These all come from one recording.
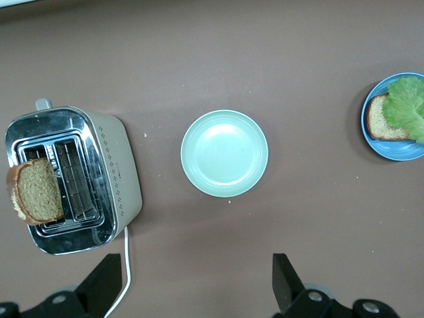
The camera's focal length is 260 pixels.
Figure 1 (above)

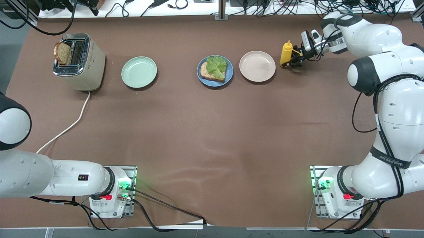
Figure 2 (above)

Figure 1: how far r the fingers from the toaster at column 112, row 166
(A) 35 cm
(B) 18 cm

(A)

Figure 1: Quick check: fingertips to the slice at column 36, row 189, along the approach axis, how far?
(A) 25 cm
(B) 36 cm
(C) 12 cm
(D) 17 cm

(A)

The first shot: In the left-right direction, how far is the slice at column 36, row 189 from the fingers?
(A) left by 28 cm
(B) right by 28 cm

(A)

